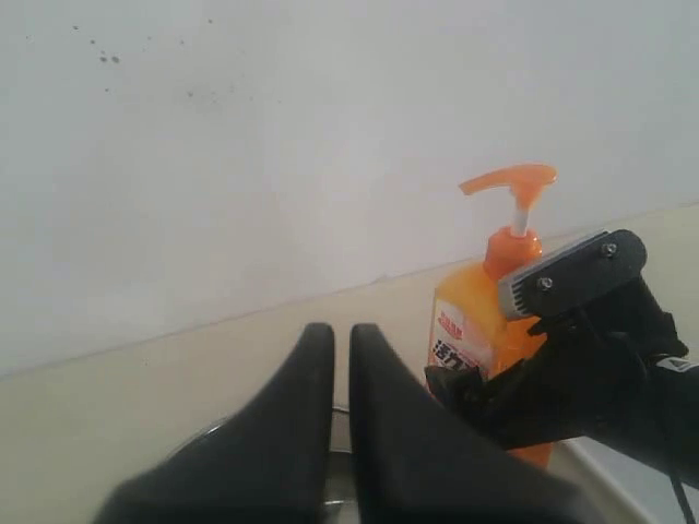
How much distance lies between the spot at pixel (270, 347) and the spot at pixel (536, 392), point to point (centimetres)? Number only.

38.8

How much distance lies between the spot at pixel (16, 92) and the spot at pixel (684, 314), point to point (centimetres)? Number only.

74.8

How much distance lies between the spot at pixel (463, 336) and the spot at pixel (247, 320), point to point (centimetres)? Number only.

35.6

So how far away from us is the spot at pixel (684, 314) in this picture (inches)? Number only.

25.5

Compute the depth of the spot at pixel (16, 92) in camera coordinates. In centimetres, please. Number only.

48.4

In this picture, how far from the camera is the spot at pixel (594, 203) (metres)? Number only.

0.802

